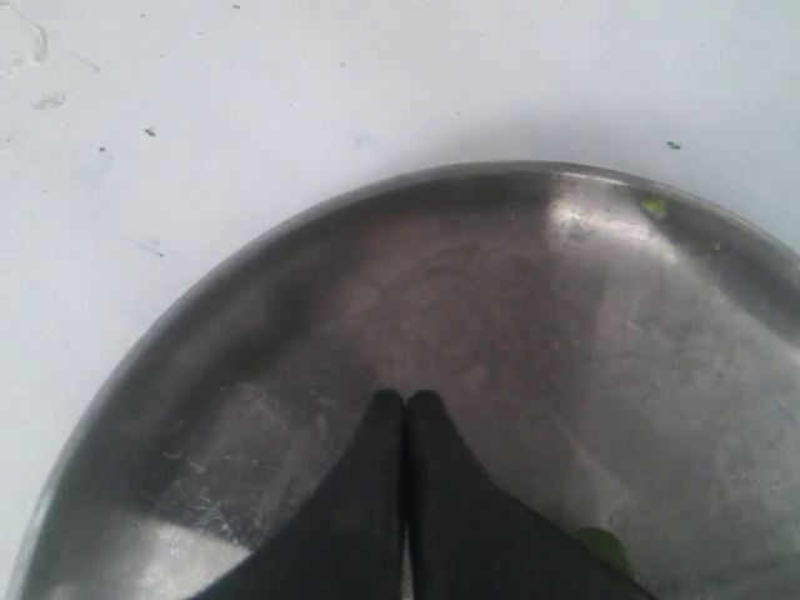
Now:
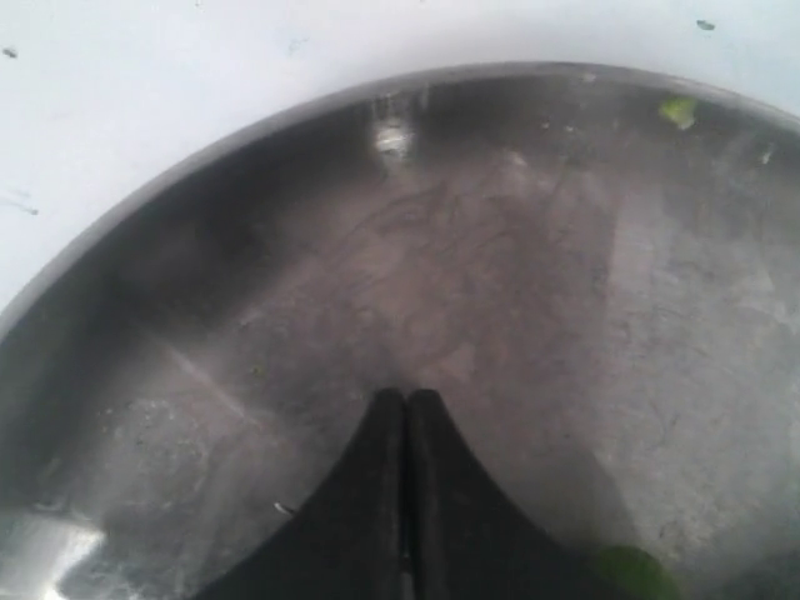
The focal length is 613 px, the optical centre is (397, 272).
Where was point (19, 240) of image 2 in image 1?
[150, 276]
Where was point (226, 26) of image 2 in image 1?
[310, 123]
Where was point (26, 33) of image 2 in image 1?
[161, 118]
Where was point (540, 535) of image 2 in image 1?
on the gripper
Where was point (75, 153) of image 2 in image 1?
[194, 212]
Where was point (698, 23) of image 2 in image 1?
[668, 143]
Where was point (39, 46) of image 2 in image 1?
[170, 129]
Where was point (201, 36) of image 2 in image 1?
[291, 130]
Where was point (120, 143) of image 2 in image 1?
[227, 207]
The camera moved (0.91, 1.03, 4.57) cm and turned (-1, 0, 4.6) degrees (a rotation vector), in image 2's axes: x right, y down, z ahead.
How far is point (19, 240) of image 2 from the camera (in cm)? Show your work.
Same point in image 1: (150, 276)
Lens distortion: small
With the camera's turn undone = (150, 276) rotated by (1, 0, -4.6) degrees = (151, 285)
Parallax in x = 151 − 19 = 132 px
Pixels from centre = 151 − 397 = -246 px
Depth = (focal length × move right − pixels from centre × move ahead) ÷ parallax = (613 × 0.91 − (-246) × 4.57) ÷ 132 = (557.83 − (-1124.22)) ÷ 132 = 1682.05 ÷ 132 = 12.7 cm
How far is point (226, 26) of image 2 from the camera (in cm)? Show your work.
Same point in image 1: (310, 123)
Lens distortion: small
With the camera's turn undone = (310, 123) rotated by (1, 0, -4.6) degrees = (297, 119)
Parallax in y = 119 − 26 = 93 px
Pixels from centre = 119 − 272 = -153 px
Depth = (focal length × move down − pixels from centre × move ahead) ÷ parallax = (613 × 1.03 − (-153) × 4.57) ÷ 93 = (631.39 − (-699.21)) ÷ 93 = 1330.6 ÷ 93 = 14.3 cm
